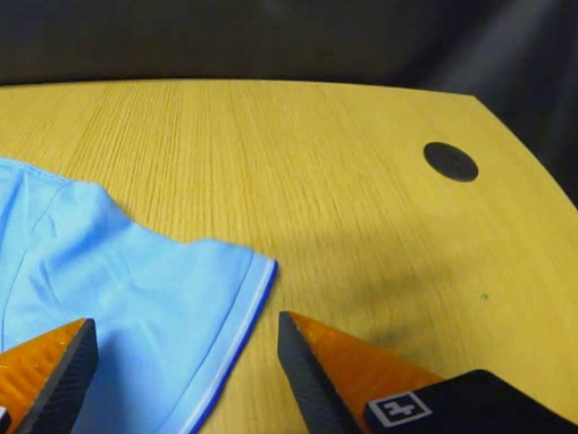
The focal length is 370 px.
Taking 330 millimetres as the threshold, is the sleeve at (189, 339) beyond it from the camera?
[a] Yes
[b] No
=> b
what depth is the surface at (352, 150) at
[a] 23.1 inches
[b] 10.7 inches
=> b
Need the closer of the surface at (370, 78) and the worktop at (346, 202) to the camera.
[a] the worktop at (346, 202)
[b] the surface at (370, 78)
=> a
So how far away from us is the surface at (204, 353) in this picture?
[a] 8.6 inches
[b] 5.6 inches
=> b
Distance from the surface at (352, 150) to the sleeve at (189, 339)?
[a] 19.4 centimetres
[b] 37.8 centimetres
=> a
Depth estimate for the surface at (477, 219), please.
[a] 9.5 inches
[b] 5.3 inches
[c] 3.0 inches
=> a
